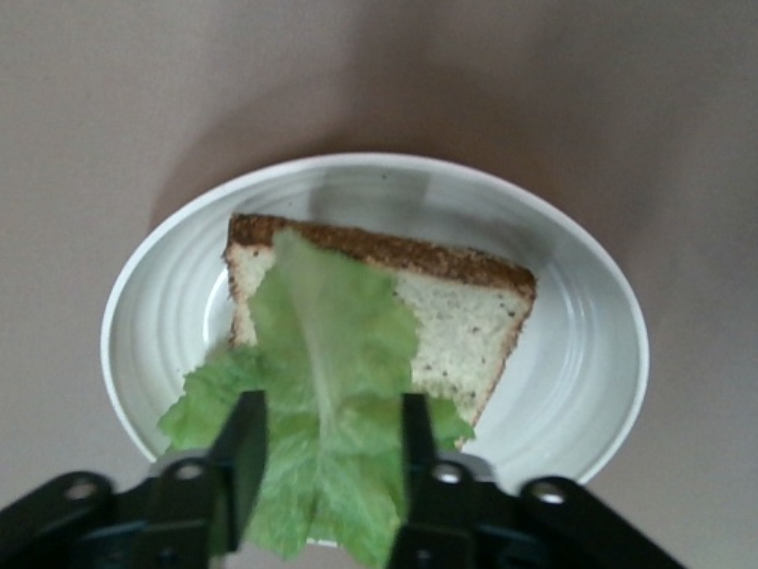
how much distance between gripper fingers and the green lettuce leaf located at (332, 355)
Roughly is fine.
2 centimetres
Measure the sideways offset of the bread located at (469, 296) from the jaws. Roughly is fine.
4 centimetres to the right
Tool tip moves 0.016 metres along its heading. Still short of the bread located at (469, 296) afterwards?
yep
